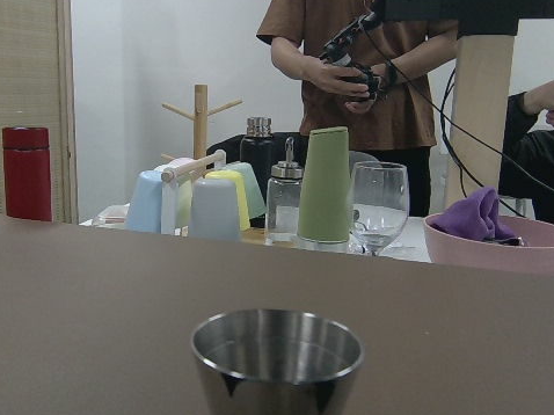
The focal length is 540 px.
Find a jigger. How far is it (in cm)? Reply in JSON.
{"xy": [277, 368], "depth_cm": 17.1}
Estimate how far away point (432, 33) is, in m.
1.445
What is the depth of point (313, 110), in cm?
161.2
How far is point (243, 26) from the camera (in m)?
2.459
